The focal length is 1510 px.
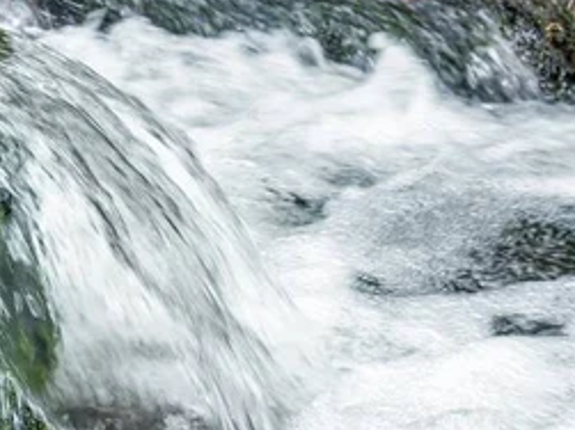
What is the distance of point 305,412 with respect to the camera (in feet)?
12.4

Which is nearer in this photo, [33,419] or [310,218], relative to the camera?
[33,419]

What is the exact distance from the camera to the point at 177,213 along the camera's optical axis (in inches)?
157

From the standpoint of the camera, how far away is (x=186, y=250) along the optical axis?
389 cm

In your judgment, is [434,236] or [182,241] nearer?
[182,241]

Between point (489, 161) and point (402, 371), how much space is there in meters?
1.77

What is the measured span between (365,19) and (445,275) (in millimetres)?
2004

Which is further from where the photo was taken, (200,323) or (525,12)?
(525,12)

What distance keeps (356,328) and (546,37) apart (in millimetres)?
2790

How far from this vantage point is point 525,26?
6675mm

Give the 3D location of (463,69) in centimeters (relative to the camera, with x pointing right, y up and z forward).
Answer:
(74, 61, 642)

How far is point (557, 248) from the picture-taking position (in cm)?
500

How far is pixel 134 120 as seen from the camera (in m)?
4.26

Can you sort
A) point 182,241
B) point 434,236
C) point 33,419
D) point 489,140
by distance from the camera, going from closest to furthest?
1. point 33,419
2. point 182,241
3. point 434,236
4. point 489,140

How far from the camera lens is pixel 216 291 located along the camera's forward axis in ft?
12.8

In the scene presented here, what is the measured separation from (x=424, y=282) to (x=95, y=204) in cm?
138

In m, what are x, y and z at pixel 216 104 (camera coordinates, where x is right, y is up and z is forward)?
(-0.27, 0.42, 5.77)

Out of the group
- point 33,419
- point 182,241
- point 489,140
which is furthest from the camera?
point 489,140

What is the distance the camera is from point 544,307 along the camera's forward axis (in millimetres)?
4568

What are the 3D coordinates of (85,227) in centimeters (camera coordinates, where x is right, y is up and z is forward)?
(-48, -3, 356)

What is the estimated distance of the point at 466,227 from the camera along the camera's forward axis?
507cm

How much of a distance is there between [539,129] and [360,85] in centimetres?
73

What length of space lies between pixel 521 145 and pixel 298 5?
119 centimetres
